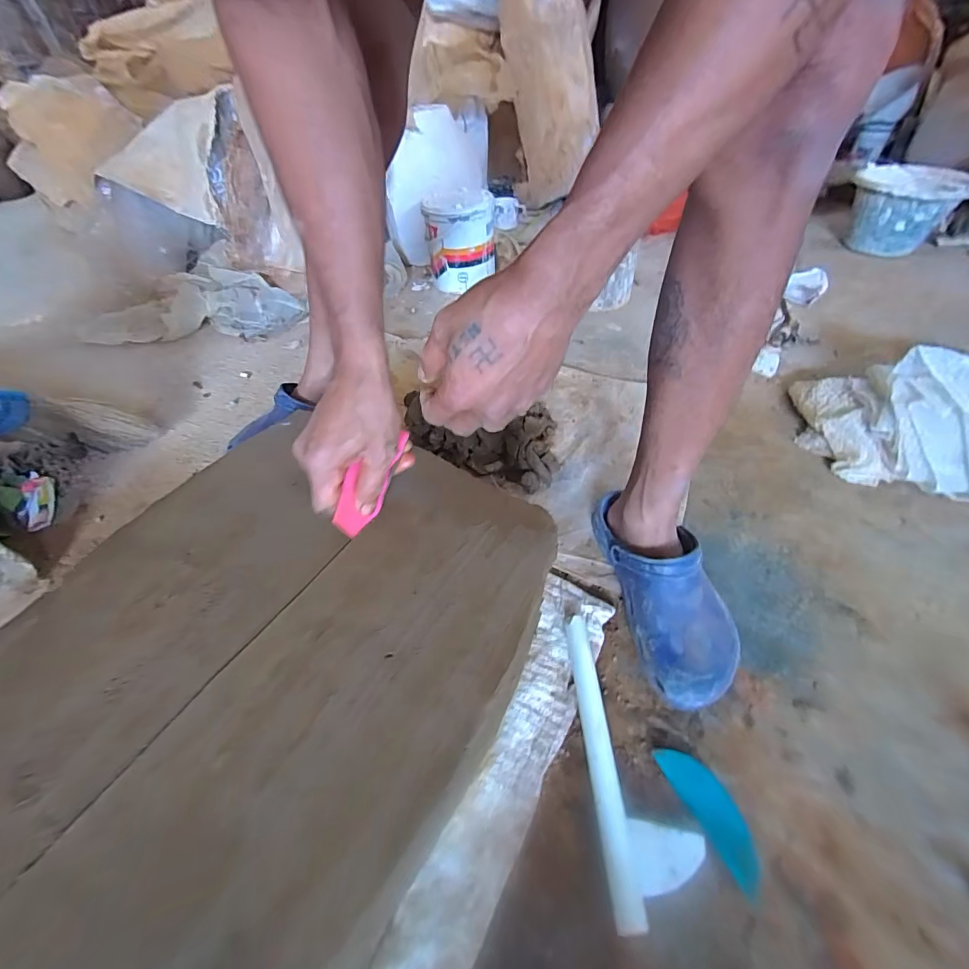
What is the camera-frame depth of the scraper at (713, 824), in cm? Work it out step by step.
Edges: (659, 748), (755, 895)
True size across the line of sight: about 16.7 cm
Apparent size = sqrt((755 - 659)^2 + (895 - 748)^2) = 176 px
Focal length: about 430 px
Depth = focal length * true size / apparent size = 430 * 16.7 / 176 = 40.8 cm
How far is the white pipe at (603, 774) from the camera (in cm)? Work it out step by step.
Edges: (571, 615), (633, 936)
True size across the line of sight: about 33.8 cm
Apparent size = sqrt((633 - 571)^2 + (936 - 615)^2) = 327 px
Depth = focal length * true size / apparent size = 430 * 33.8 / 327 = 44.4 cm
